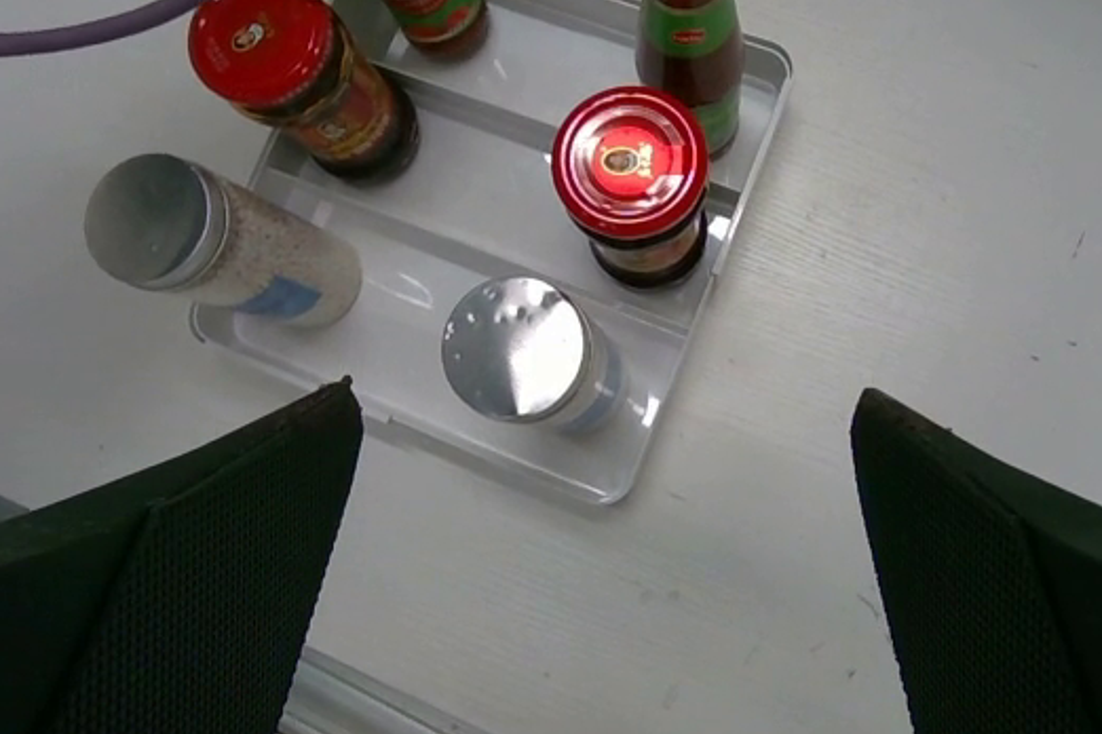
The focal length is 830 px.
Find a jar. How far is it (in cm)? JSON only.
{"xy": [630, 150], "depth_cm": 34.7}
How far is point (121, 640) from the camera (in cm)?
8.1
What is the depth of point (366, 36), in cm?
50.8
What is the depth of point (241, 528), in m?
0.106
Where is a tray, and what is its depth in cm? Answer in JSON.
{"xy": [476, 214], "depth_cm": 49.1}
